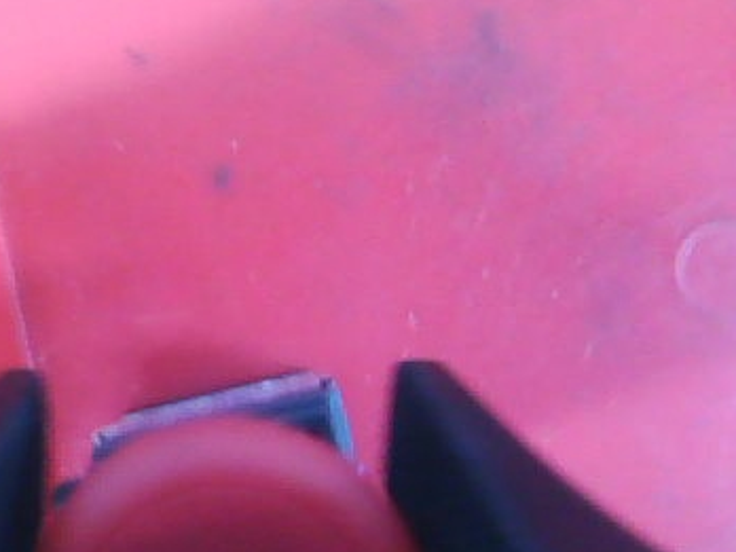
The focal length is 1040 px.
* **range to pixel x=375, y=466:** 19.0 cm.
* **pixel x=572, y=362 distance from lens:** 18.8 cm.
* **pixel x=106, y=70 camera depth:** 18.3 cm.
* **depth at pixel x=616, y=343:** 18.9 cm.
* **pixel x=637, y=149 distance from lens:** 19.1 cm.
